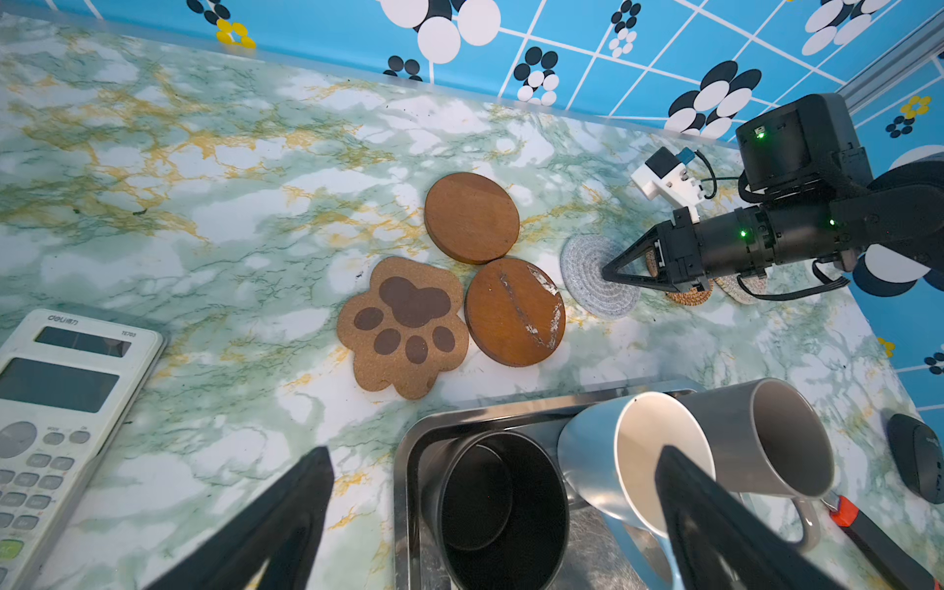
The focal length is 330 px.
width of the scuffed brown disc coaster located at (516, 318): 0.107m
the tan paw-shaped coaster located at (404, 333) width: 0.118m
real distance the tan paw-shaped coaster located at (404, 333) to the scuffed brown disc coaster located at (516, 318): 0.111m
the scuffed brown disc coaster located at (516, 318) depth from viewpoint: 0.338m
